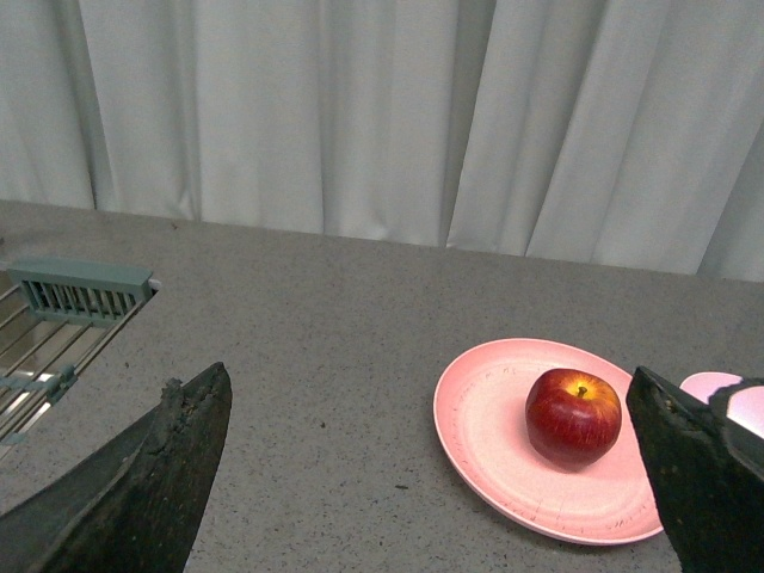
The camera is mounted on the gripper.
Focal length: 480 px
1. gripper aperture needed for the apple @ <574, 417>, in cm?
7.5 cm
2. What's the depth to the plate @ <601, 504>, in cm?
39.1 cm
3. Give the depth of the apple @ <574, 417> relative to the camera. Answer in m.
0.382 m
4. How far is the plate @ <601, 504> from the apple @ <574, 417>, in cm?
8.0 cm
